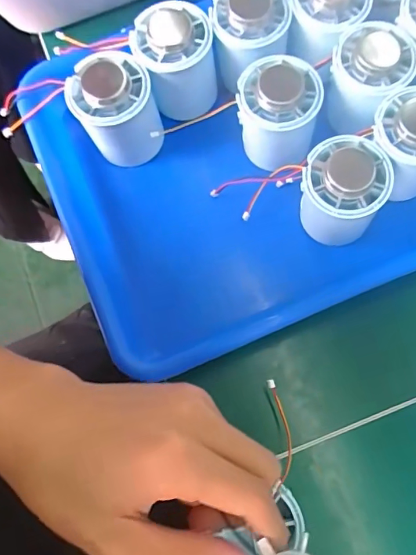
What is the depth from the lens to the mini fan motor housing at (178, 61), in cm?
32.5
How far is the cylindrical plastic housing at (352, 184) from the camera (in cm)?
30.1
